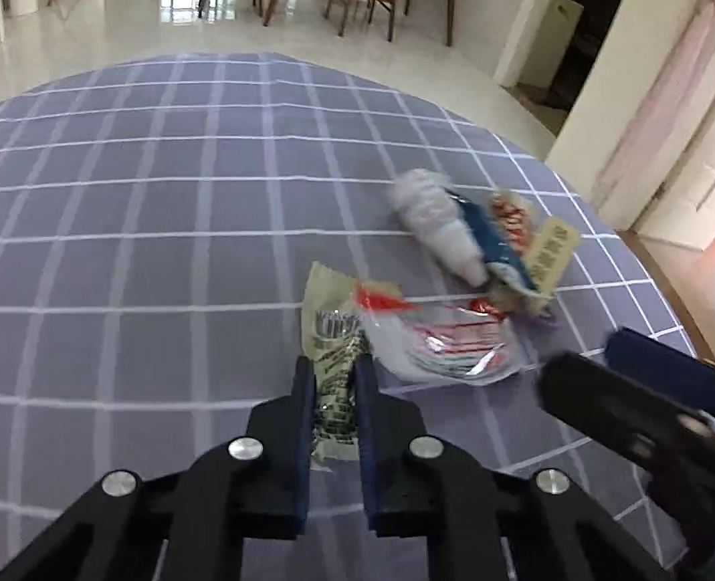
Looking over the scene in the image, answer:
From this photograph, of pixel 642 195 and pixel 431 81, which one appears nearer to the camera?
pixel 642 195

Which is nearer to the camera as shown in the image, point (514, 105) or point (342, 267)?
point (342, 267)

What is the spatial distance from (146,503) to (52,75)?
7.677 feet

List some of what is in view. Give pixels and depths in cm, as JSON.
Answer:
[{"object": "checked tablecloth", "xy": [60, 287], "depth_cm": 13.1}]

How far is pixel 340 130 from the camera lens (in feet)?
0.780

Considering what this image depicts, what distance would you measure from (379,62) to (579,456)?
2449mm

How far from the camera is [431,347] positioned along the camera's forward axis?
0.142 meters

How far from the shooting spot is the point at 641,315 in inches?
7.79

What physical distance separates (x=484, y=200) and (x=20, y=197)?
25.1 centimetres

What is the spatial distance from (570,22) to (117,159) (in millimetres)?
3054

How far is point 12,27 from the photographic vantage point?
1.859 metres

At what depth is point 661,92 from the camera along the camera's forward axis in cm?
108.4

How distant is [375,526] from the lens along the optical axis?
6.8 centimetres

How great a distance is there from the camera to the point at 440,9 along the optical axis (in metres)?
2.621

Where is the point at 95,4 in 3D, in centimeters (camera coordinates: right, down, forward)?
(-211.3, -231.6, 224.0)

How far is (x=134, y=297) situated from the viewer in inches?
5.44

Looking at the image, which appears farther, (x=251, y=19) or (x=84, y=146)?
(x=251, y=19)

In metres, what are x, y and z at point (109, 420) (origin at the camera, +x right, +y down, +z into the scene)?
(-0.077, 0.042, 0.108)
